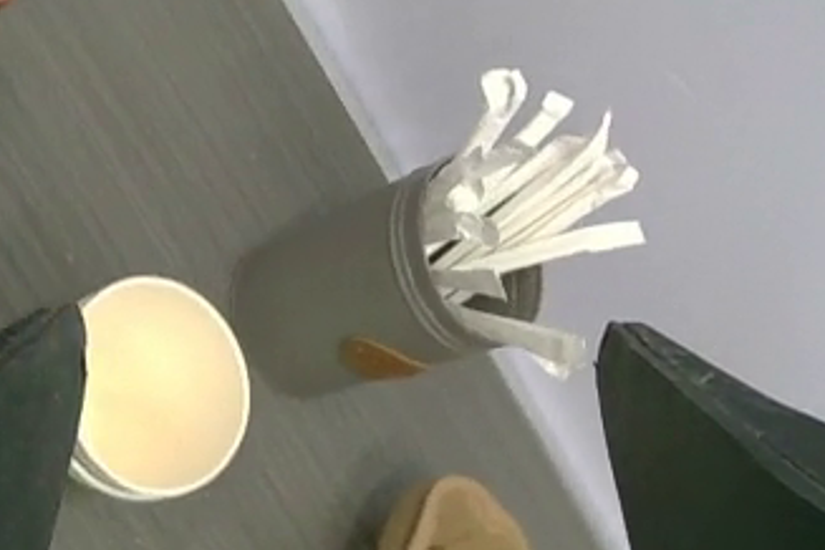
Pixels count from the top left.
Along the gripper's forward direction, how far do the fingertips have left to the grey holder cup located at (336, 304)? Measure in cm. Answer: 23.0 cm
